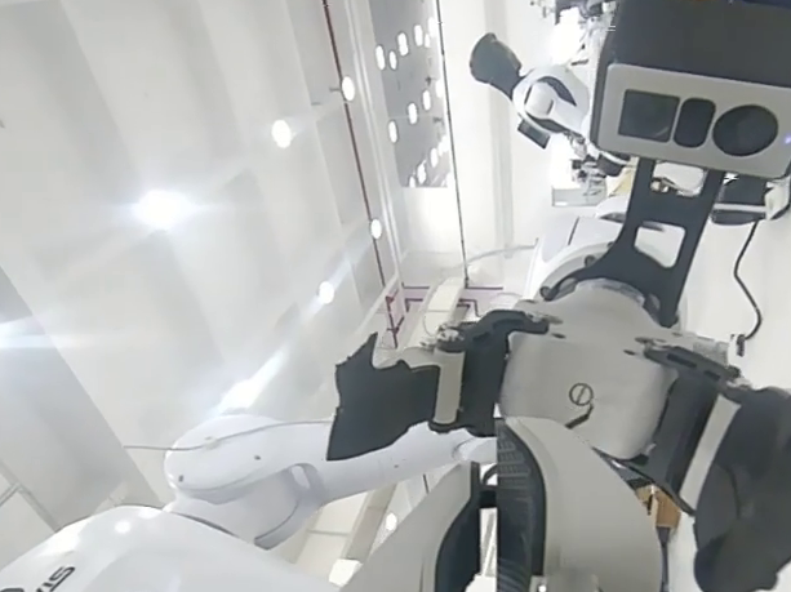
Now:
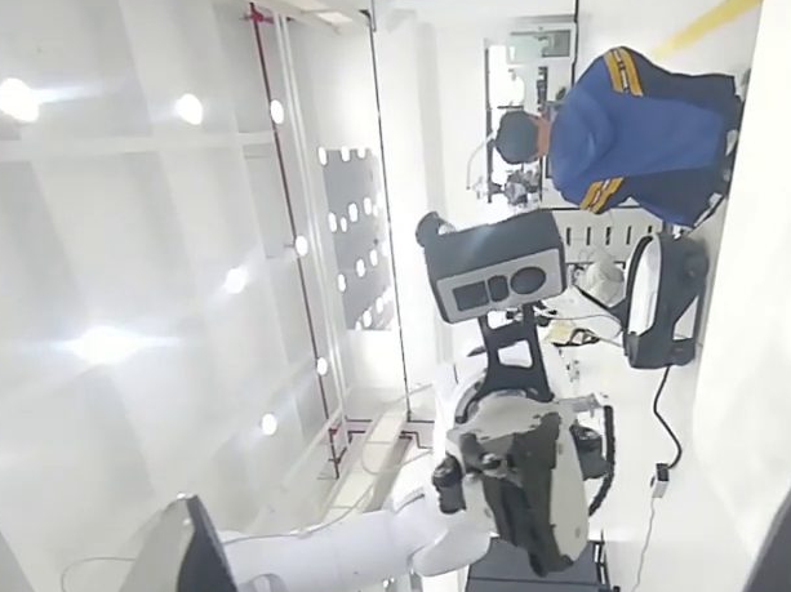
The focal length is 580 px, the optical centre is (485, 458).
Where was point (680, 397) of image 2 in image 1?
[767, 257]
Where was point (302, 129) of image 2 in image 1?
out of view
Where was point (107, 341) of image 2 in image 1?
[161, 204]
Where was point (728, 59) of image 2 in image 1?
out of view
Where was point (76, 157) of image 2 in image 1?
out of view
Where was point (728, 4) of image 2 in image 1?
out of view
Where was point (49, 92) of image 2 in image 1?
out of view
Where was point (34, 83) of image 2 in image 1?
out of view
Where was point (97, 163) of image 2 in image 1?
out of view
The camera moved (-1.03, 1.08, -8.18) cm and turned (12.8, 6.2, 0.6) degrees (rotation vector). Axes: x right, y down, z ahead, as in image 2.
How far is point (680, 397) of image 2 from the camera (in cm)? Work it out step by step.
Same point in image 1: (767, 257)
Lens distortion: small
With the camera's turn undone = (767, 257) rotated by (-12.8, -6.2, -0.6) degrees = (680, 397)
Shift in x = 680 - 680 = 0 px, too small to triangulate
Estimated depth ≈ 325.3 cm
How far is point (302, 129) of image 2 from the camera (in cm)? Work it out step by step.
Same point in image 1: out of view, so can't triangulate
Estimated depth ≈ 667.1 cm
